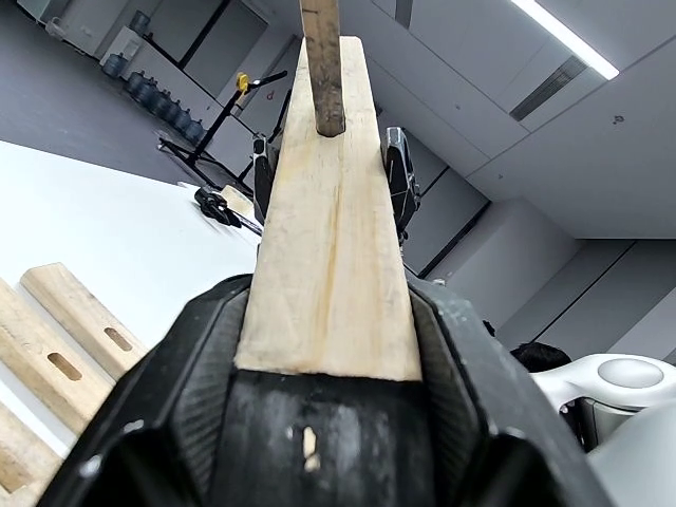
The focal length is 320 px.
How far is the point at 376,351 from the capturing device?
71 millimetres

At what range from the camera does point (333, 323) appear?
7.5cm

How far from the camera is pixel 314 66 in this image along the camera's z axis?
0.345ft

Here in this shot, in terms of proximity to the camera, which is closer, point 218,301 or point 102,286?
point 218,301

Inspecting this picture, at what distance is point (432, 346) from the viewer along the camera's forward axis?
2.60 inches

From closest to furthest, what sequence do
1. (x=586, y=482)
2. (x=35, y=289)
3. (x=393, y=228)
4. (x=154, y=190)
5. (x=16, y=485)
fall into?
(x=586, y=482)
(x=393, y=228)
(x=16, y=485)
(x=35, y=289)
(x=154, y=190)

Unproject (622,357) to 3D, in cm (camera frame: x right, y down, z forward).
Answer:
(24.2, 7.4, 27.1)

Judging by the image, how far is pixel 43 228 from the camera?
38.3 centimetres

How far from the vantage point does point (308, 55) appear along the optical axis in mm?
103

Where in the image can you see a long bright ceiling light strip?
(564, 41)

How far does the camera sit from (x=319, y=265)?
8.5 centimetres

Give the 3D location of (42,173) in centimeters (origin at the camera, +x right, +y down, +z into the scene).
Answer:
(-43.2, -14.2, 46.5)

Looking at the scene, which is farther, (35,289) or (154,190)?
(154,190)

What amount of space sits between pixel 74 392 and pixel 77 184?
0.420m

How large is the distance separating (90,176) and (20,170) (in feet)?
0.434

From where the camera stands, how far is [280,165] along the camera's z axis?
4.37 inches

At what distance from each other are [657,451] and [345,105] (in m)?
0.256

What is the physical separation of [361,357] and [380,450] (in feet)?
0.059
